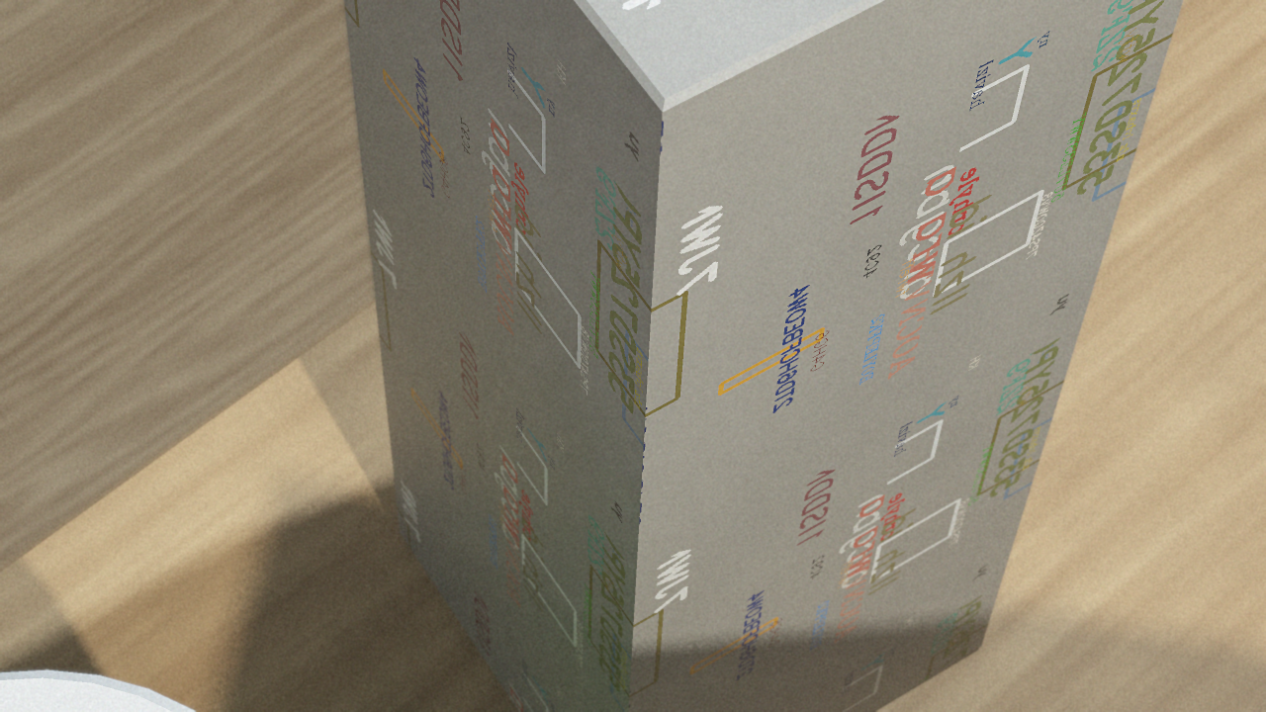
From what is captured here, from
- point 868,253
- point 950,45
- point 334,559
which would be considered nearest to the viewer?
point 950,45

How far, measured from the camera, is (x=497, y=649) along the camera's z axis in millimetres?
465

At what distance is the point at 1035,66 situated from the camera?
318 millimetres

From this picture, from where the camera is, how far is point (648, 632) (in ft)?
1.267

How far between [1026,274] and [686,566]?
0.062 m

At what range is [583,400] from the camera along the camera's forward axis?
0.351 meters

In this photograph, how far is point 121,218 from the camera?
125.8cm

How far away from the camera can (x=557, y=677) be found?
43.7cm

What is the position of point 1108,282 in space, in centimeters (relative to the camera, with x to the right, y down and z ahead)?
(9.2, -1.4, 52.5)

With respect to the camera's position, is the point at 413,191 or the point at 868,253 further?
the point at 413,191

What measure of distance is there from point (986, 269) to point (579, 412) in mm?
57

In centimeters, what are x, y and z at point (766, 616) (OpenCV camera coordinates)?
(2.0, 3.9, 40.9)

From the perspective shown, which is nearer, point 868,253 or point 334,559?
point 868,253

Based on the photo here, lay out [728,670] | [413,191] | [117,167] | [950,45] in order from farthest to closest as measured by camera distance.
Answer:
[117,167], [728,670], [413,191], [950,45]

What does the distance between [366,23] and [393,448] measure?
0.402 feet

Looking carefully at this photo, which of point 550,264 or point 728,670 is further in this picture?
point 728,670

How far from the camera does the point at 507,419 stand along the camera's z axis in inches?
15.29

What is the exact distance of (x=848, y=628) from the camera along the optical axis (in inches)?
17.09

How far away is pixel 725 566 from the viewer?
1.258 feet

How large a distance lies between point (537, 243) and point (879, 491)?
0.083m

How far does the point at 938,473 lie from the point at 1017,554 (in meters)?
0.095

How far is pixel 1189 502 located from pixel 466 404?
16.0 centimetres

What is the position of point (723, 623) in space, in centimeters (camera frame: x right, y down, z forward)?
(1.3, 4.0, 40.1)
